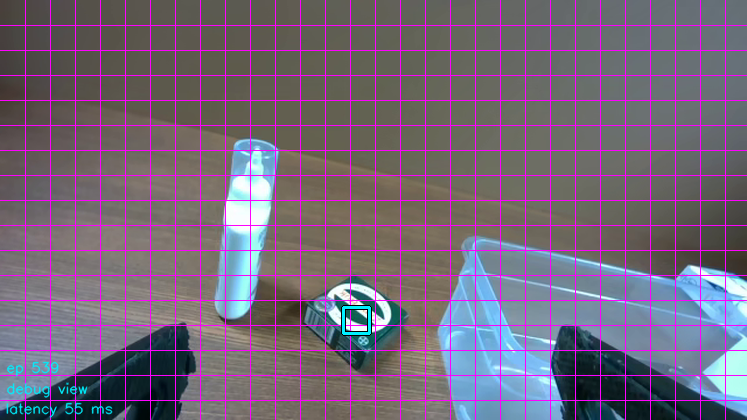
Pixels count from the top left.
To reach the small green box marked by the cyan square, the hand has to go left.
